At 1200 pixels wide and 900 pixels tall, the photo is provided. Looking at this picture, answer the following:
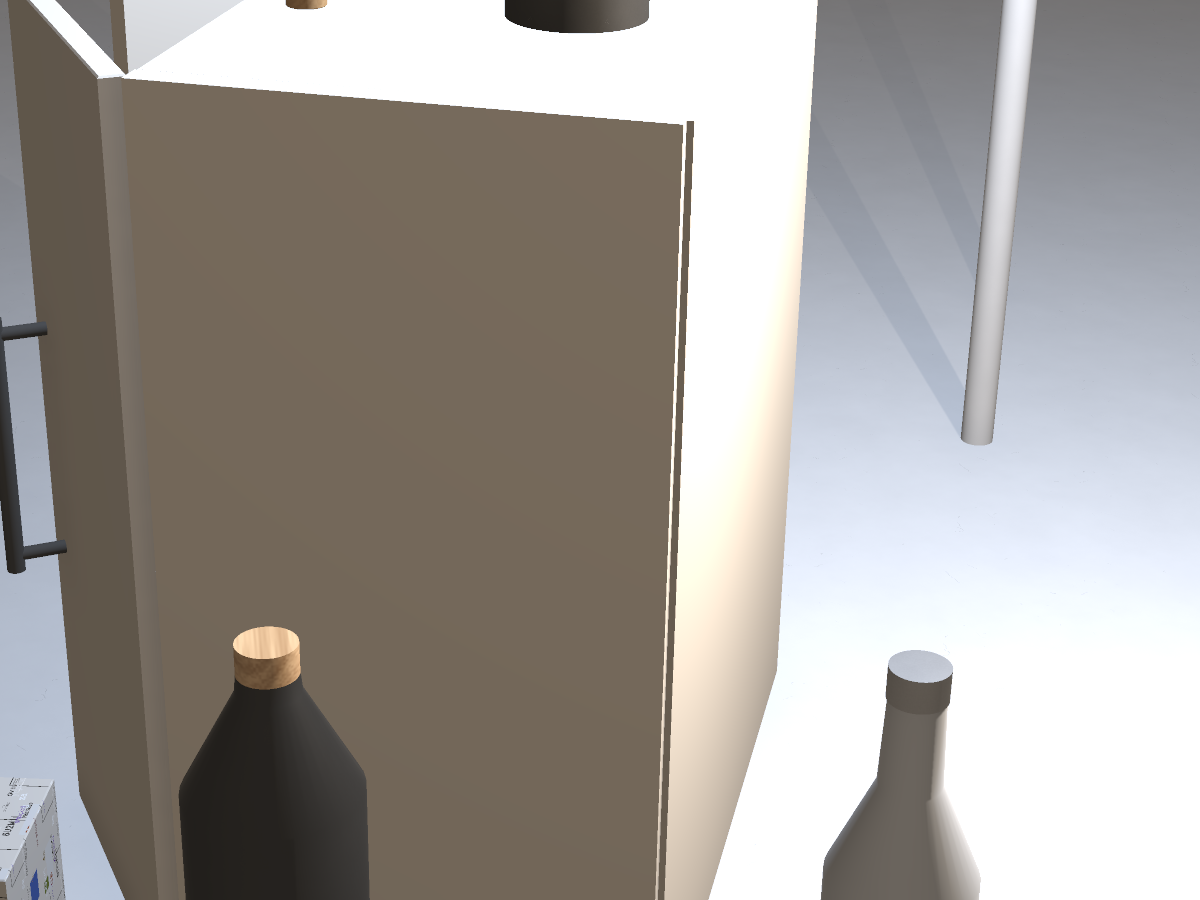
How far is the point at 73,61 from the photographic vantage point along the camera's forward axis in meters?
1.113

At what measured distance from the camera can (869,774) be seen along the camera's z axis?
1.518 meters

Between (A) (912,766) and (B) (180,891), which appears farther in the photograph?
(B) (180,891)

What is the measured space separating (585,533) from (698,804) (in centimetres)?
25.2

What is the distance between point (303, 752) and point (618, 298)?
0.254 metres

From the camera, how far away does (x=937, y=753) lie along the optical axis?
1.058 m

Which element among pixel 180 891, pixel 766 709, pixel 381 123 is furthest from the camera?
pixel 766 709

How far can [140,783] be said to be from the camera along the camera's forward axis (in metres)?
1.259

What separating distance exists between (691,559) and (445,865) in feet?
0.708

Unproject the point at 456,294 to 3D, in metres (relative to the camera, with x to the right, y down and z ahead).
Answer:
(-0.068, -0.073, 1.072)

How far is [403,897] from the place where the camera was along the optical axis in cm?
122.5

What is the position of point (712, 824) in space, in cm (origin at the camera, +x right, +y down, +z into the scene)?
(6.8, 22.5, 136.6)

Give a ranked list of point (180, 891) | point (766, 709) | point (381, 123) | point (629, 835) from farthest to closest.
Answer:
point (766, 709)
point (180, 891)
point (629, 835)
point (381, 123)

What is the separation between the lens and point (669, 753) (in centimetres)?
116.0

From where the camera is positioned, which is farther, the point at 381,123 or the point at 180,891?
the point at 180,891

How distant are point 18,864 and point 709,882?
17.17 inches

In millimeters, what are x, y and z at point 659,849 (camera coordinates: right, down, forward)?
(31, 208, 1185)

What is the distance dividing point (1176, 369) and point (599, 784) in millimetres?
1171

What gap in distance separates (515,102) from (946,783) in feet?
2.171

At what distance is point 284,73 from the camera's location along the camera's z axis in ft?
3.539

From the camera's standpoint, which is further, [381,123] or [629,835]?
[629,835]

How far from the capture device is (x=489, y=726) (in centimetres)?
116.8

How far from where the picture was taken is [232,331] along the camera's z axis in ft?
3.629
